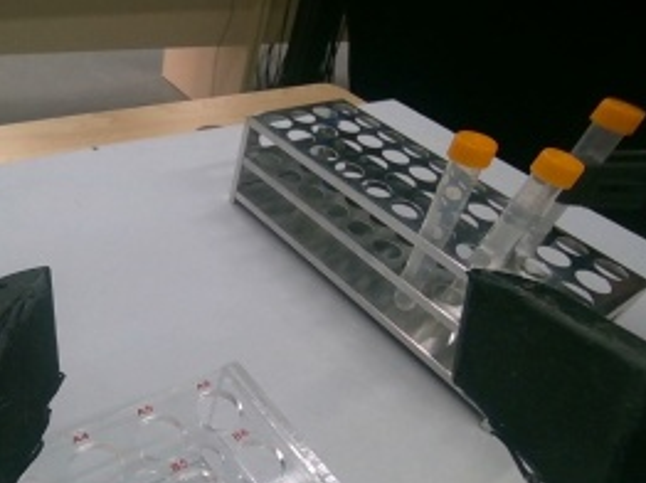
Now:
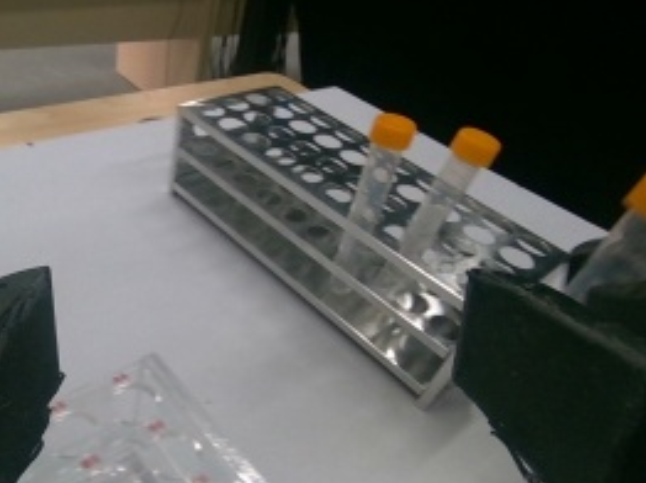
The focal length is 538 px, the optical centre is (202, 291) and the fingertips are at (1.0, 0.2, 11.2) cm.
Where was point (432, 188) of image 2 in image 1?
[506, 209]
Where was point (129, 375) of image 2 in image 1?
[211, 383]
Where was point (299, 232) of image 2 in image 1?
[364, 245]
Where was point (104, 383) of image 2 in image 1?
[189, 389]
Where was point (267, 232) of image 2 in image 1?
[328, 243]
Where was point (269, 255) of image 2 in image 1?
[330, 265]
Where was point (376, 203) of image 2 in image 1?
[447, 220]
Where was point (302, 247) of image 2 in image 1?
[365, 260]
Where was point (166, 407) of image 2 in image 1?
[249, 416]
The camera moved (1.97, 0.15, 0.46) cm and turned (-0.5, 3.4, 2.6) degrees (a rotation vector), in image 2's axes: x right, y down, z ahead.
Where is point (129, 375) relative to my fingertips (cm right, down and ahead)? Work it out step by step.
Same point in image 1: (211, 383)
Lens distortion: small
Without the rotation = (211, 383) rotated by (0.5, -3.4, -2.6) degrees = (183, 378)
Disparity in x = 183 - 129 = 54 px
Pixels from centre = 183 - 202 = -19 px
Depth = (focal length * move right - pixels from centre * move ahead) / disparity = (538 * 1.97 - (-19) * 0.46) / 54 = (1059.86 - (-8.74)) / 54 = 1068.6 / 54 = 19.8 cm
Right of the camera = (x - centre x) * depth / focal length = (129 - 202) * 19.8 / 538 = -2.7 cm
Down from the camera = (y - centre y) * depth / focal length = (375 - 291) * 19.8 / 538 = 3.1 cm
From the fingertips = (right, down, depth) - fingertips = (-2.7, 3.1, 19.8) - (1.0, 0.2, 11.2) = (-3.7, 2.9, 8.6) cm
Would the fingertips close on that exact spot? no
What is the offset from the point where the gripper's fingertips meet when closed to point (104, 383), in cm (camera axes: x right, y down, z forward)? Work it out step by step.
Same point in image 1: (189, 389)
Lens distortion: small
Without the rotation = (189, 389) rotated by (0.5, -3.4, -2.6) degrees = (161, 386)
Disparity in x = 161 - 104 = 57 px
Pixels from centre = 161 - 202 = -41 px
Depth = (focal length * move right - pixels from centre * move ahead) / disparity = (538 * 1.97 - (-41) * 0.46) / 57 = (1059.86 - (-18.86)) / 57 = 1078.72 / 57 = 18.9 cm
Right of the camera = (x - centre x) * depth / focal length = (104 - 202) * 18.9 / 538 = -3.4 cm
Down from the camera = (y - centre y) * depth / focal length = (383 - 291) * 18.9 / 538 = 3.2 cm
From the fingertips = (right, down, depth) - fingertips = (-3.4, 3.2, 18.9) - (1.0, 0.2, 11.2) = (-4.4, 3.0, 7.7) cm
Would the fingertips close on that exact spot? no
